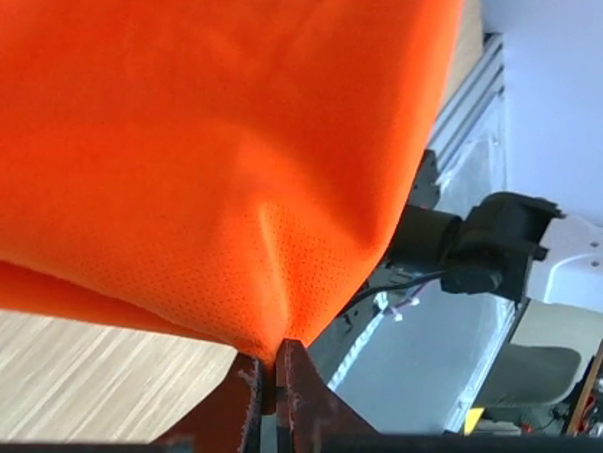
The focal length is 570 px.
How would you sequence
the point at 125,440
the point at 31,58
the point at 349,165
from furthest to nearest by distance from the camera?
the point at 125,440
the point at 31,58
the point at 349,165

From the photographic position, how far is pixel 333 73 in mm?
191

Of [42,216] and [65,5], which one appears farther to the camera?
[65,5]

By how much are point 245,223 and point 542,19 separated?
2.131 ft

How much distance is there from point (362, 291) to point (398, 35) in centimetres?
37.1

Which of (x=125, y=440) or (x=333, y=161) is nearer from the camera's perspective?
(x=333, y=161)

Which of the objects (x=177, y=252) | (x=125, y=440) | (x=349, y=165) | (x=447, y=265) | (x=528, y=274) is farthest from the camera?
(x=447, y=265)

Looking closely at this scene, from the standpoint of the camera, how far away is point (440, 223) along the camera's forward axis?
20.53 inches

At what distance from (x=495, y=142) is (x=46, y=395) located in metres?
0.650

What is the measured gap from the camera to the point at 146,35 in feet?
0.676

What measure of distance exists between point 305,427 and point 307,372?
0.029m

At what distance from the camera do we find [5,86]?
0.654ft

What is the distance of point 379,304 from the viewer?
587 mm

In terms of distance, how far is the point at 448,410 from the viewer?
883 mm

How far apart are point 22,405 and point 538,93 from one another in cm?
69.1

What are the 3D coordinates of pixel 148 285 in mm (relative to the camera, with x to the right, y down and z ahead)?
(-37, 14, 136)

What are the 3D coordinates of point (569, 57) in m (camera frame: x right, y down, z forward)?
(0.314, -0.198, 0.690)

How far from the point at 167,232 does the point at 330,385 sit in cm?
42.4

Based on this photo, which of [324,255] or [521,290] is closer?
[324,255]

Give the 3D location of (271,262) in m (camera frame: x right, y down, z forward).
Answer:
(-0.008, 0.009, 0.144)

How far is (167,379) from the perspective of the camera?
36.1cm

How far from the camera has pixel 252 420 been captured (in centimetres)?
8.8

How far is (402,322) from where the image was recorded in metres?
0.649
